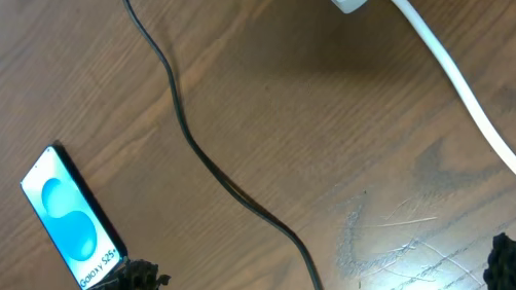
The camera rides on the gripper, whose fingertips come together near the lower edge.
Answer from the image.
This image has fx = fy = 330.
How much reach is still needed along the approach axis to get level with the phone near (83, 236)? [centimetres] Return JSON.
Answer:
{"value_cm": 21.2}
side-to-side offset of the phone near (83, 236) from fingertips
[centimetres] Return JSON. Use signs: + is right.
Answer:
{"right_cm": -24.1}
